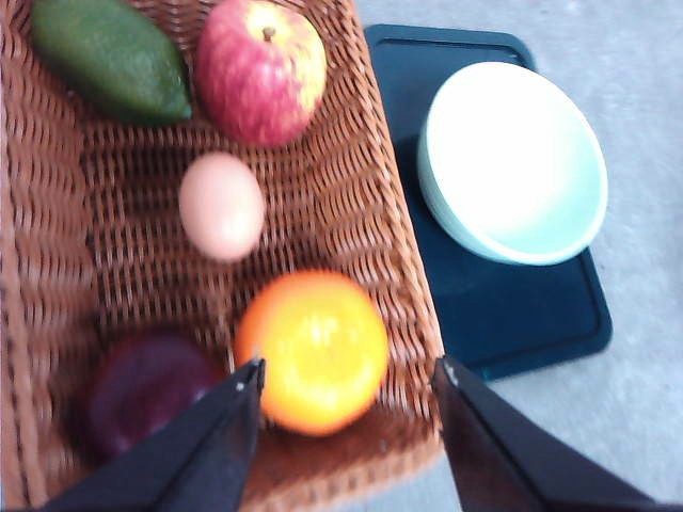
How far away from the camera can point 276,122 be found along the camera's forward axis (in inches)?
10.38

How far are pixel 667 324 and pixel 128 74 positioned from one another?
44.0cm

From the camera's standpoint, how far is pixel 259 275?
28.9 centimetres

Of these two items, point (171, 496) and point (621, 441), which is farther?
point (621, 441)

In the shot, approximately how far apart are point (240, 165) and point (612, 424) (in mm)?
328

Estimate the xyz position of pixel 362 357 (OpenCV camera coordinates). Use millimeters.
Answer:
(3, 50, 234)

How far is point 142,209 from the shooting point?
0.274m

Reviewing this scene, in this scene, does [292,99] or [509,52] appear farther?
[509,52]

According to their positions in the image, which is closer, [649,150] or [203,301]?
[203,301]

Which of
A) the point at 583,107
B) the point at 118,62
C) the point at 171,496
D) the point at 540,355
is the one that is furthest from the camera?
the point at 583,107

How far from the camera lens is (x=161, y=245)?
0.273 meters

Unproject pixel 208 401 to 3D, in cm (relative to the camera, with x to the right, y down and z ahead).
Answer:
(-3.0, 3.0, 10.1)

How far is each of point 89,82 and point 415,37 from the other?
0.796 feet

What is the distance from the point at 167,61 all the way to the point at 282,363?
0.164m

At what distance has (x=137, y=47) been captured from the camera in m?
0.241

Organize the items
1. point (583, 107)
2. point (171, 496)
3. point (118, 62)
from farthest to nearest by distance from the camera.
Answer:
1. point (583, 107)
2. point (118, 62)
3. point (171, 496)

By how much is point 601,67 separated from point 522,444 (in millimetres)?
477

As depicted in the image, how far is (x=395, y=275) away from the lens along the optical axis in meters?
0.270

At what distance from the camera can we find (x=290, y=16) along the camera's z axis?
0.265 meters

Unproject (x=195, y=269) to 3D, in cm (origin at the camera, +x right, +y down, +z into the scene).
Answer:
(-9.1, 0.8, 27.6)

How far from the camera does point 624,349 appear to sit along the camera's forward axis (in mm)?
390

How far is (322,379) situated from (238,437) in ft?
0.409

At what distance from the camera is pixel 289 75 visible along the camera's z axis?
250 millimetres
